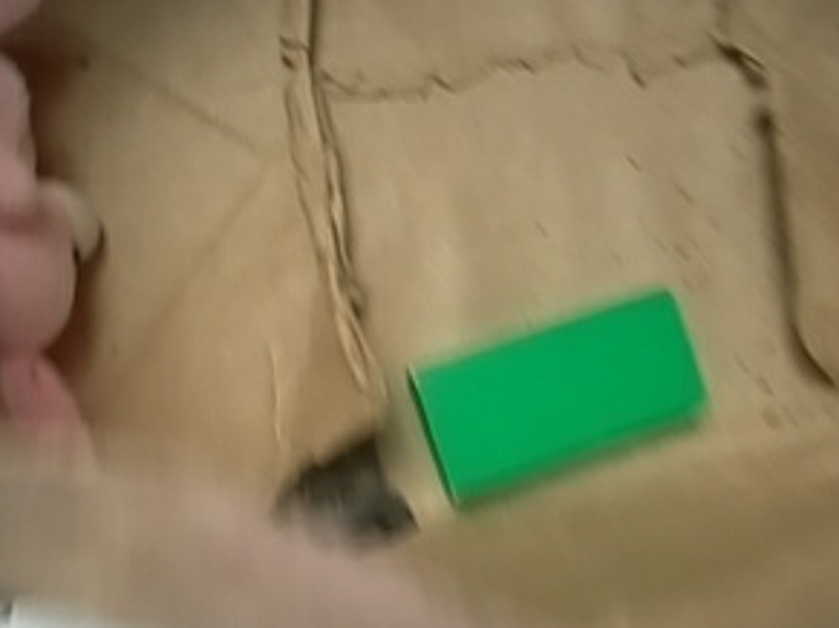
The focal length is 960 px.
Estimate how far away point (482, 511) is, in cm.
21.0
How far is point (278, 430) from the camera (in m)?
0.210
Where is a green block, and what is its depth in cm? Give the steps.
Location: (598, 381)
Opposite edges: (432, 439), (694, 351)
Size in the image = sqrt((694 - 432)**2 + (439 - 351)**2) = 276 px
Actual size ~ 6.2 cm
Distance = focal length * actual size / size in the image = 960 * 6.2 / 276 = 21.6 cm
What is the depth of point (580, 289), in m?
0.216
